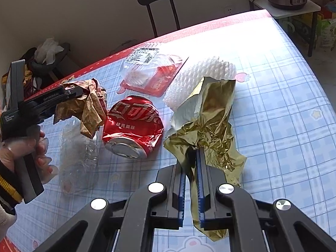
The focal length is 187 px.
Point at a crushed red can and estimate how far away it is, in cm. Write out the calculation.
Position in the image: (133, 127)
Edges: (124, 157), (144, 97)
Size in pixels = sqrt((144 - 124)^2 + (157 - 97)^2) = 63 px
Physical size ≈ 10.4 cm
Distance = focal length * physical size / size in pixels = 187 * 10.4 / 63 = 30.9 cm
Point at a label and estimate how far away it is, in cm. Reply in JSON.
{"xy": [142, 55], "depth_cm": 38.8}
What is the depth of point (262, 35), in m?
0.38
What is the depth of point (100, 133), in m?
0.36
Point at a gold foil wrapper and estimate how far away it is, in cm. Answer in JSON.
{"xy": [208, 121], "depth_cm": 12.7}
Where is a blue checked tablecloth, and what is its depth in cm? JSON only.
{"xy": [282, 96], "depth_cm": 27.3}
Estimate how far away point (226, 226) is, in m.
0.06
